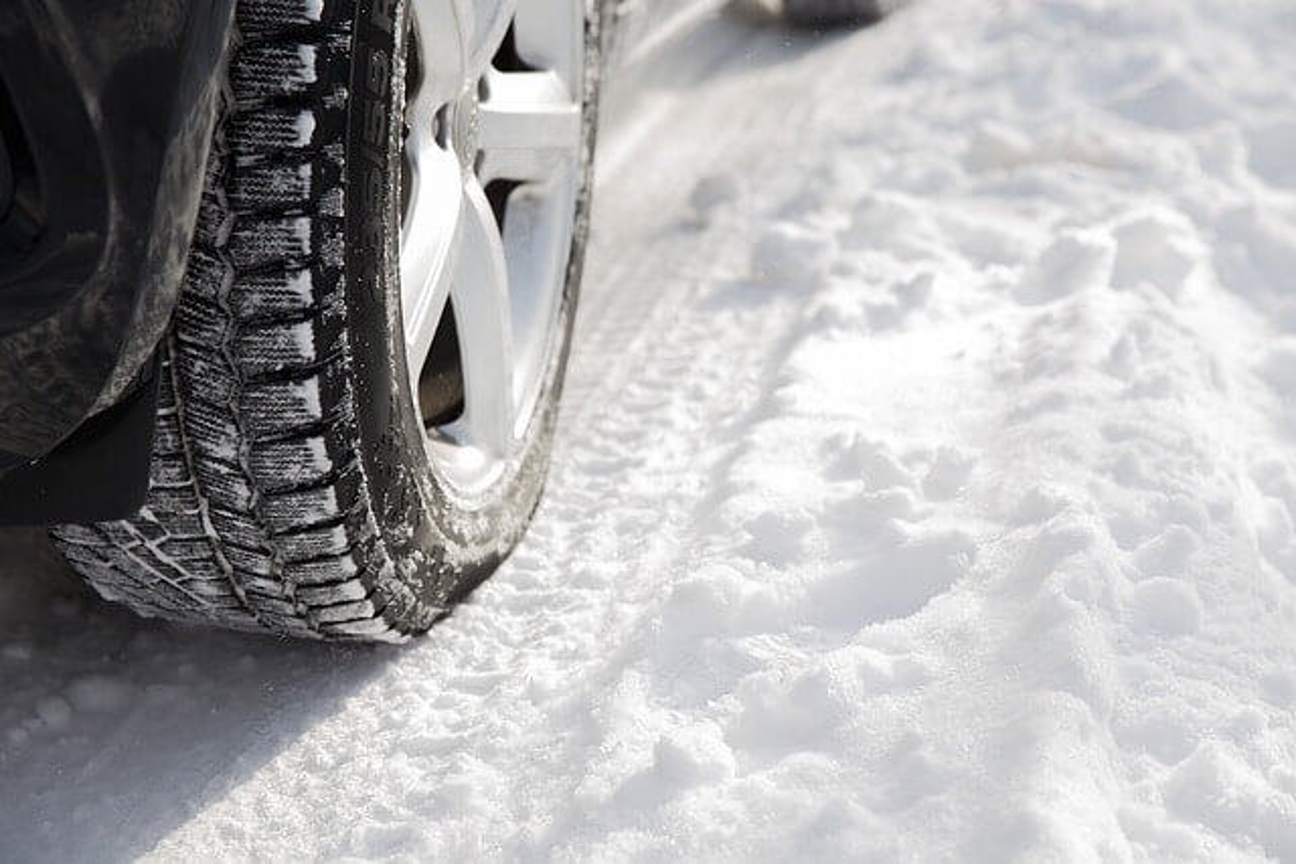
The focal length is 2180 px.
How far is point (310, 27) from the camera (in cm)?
121.0
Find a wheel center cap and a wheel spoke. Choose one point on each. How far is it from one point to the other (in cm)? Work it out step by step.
Wheel center cap: at (468, 126), depth: about 149.3 cm
Wheel spoke: at (484, 326), depth: about 156.2 cm
Offset in the image plane: about 13.4 cm
Depth offset = 156.2 - 149.3 = 6.9 cm
Straight-line distance = sqrt(offset in the image plane^2 + depth offset^2) = sqrt(13.4^2 + 6.9^2) = 15.1 cm
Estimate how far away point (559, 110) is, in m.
1.657
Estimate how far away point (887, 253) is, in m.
2.021
